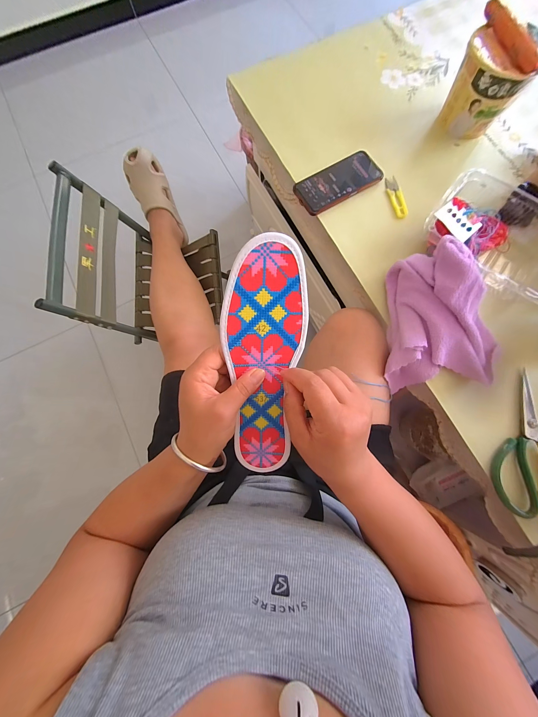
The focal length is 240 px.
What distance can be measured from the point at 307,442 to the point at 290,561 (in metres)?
0.12

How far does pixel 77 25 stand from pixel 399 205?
2423 mm

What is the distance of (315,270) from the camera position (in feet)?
2.07

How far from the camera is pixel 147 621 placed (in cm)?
19.5

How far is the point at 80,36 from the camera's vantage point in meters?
1.48

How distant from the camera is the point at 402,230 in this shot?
0.46 meters

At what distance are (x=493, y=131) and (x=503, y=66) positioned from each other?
0.14m

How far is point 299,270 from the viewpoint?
0.22 m

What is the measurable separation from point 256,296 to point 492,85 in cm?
59.4

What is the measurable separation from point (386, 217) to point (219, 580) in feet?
1.95

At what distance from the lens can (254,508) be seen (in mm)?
282

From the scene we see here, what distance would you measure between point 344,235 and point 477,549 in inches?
28.87

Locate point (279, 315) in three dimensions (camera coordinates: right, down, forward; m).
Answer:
(0.010, -0.042, 0.239)

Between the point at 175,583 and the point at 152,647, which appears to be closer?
the point at 152,647

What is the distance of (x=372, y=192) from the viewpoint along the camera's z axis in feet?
1.54

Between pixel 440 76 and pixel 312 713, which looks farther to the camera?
pixel 440 76

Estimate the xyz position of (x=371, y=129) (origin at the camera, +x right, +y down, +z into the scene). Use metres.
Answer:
(0.217, -0.484, 0.515)

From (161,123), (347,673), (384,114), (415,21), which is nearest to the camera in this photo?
(347,673)

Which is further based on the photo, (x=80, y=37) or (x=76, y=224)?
(x=80, y=37)

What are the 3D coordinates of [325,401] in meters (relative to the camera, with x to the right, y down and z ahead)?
(0.046, 0.036, 0.201)

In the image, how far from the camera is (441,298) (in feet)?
1.19

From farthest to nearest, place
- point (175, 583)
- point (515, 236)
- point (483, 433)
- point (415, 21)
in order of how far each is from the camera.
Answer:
point (415, 21), point (515, 236), point (483, 433), point (175, 583)

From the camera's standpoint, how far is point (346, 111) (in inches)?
20.50
